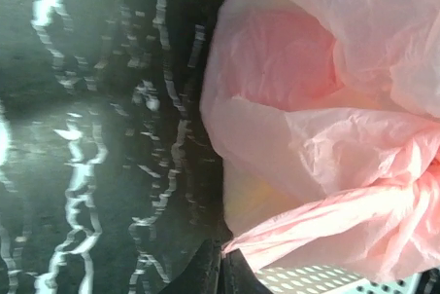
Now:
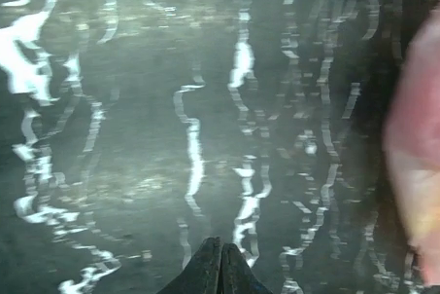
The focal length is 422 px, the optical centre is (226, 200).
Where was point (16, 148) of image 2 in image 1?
out of view
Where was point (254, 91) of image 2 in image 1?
[69, 31]
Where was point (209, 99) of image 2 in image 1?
[5, 41]
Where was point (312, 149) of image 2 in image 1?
[153, 104]
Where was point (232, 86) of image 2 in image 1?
[37, 24]
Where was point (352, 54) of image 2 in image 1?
out of view
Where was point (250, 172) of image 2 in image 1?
[76, 134]
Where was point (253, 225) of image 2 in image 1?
[89, 197]
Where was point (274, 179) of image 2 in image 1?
[110, 141]
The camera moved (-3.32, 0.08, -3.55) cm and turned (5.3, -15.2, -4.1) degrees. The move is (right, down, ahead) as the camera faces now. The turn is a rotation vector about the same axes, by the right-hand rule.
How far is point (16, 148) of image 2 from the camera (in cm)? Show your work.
In image 1: out of view, so can't triangulate
Depth ≈ 21.4 cm
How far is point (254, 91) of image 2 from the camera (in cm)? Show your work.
In image 1: (69, 31)
Lens distortion: small
Corrected for the turn = (69, 31) rotated by (-5.3, 15.2, 4.1) degrees = (200, 77)
Shift in x = 200 - 254 = -54 px
Pixels from centre = 200 - 226 = -26 px
Depth = (focal length · move right - pixels from centre · move ahead) / shift = (422 · (-3.32) - (-26) · (-3.55)) / (-54) = (-1401.04 - 92.3) / (-54) = -1493.34 / (-54) = 27.7 cm
